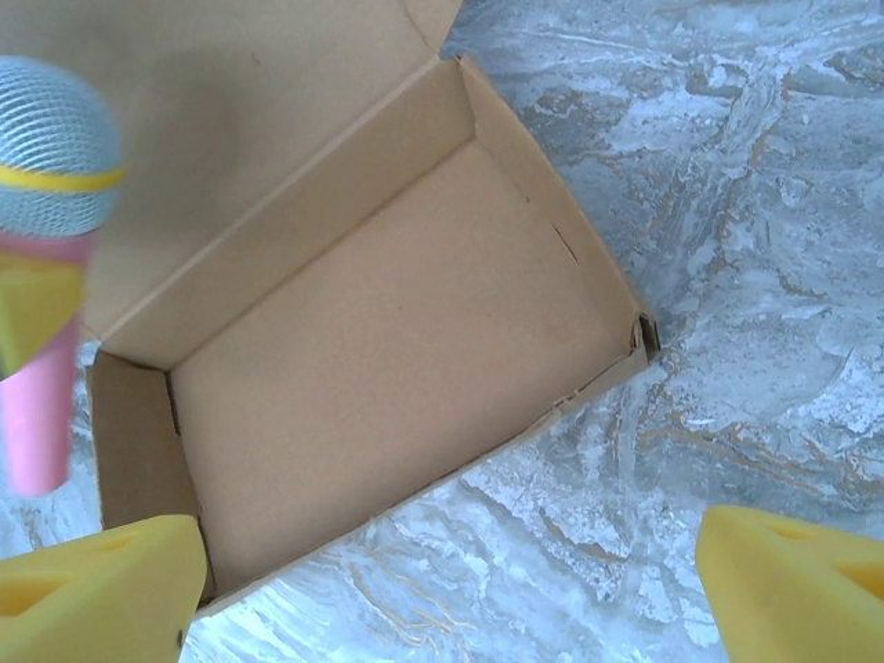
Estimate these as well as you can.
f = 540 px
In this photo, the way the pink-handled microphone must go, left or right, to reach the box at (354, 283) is right.
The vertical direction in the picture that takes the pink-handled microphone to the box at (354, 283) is down.
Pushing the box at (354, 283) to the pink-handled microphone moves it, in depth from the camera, closer
